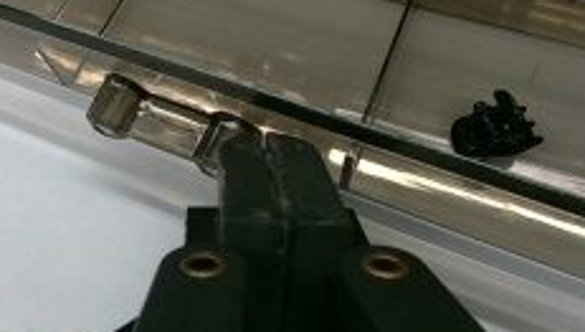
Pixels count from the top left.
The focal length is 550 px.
What distance is there between the point at <196, 79> and the spot near <388, 57>? (Unit: m) Answer: 0.060
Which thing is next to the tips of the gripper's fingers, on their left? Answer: a clear plastic handle
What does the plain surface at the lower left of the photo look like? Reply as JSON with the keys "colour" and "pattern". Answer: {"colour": "white", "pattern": "plain"}
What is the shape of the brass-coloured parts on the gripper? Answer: They are round rings with a hole in the middle.
